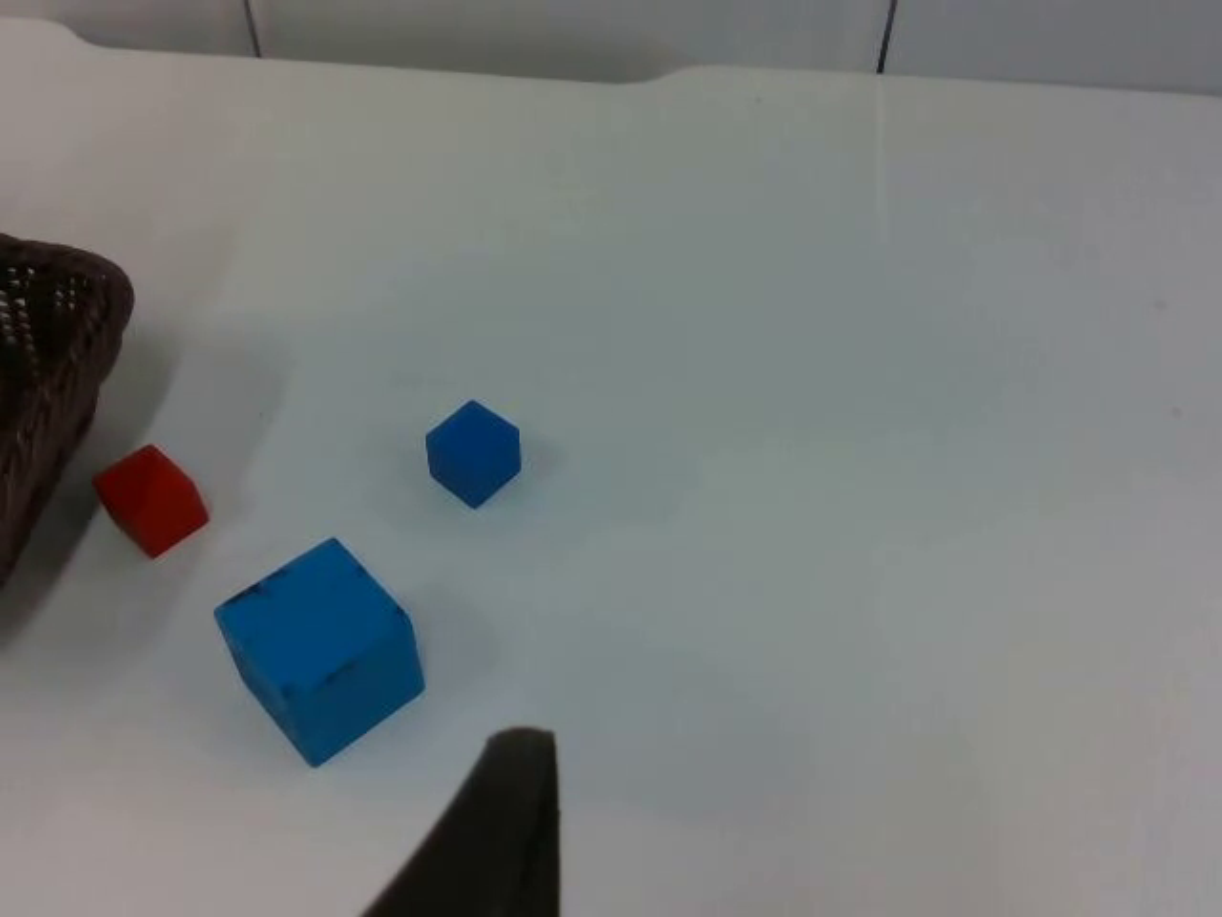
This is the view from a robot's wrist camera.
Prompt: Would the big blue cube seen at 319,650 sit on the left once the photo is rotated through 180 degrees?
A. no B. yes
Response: A

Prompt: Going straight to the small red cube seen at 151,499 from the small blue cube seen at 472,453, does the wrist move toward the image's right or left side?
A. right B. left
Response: B

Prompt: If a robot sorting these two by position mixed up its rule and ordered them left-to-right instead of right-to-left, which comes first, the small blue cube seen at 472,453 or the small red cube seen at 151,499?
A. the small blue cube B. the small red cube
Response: B

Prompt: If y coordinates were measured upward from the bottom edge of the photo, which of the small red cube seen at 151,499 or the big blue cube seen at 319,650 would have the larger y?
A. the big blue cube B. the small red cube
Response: B

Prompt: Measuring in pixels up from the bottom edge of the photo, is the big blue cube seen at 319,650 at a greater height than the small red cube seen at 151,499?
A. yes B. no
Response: B

